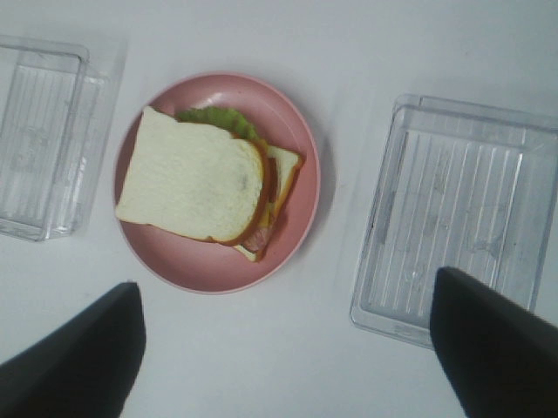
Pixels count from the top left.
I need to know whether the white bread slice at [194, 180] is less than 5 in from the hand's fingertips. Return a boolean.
false

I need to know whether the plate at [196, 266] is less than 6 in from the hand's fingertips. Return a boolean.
false

